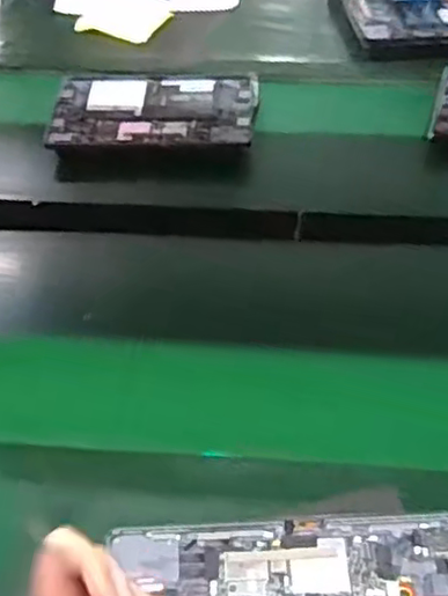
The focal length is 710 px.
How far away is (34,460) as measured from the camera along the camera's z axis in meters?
0.589

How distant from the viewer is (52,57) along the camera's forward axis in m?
1.251

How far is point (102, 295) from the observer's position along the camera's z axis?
1.228 meters

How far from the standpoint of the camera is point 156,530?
0.475 metres

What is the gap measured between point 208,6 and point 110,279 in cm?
47.3

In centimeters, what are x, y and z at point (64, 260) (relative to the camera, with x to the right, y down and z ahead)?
(-27.3, -5.7, 123.5)

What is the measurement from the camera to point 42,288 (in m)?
1.259

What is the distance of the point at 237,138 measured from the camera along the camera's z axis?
0.911m

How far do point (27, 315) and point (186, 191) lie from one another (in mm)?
440

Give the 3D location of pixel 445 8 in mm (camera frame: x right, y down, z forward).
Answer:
(329, -419, 1148)

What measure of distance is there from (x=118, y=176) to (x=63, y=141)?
3.36 inches

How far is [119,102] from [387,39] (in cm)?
39.4

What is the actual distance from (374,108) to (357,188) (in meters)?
0.099

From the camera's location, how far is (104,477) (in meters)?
0.609

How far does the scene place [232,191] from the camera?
3.290ft

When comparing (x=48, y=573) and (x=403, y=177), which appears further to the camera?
(x=403, y=177)

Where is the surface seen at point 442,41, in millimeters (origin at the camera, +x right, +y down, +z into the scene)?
(313, -357, 1094)

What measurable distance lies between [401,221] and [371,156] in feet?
0.299

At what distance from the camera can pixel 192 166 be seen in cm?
98.8

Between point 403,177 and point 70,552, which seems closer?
point 70,552
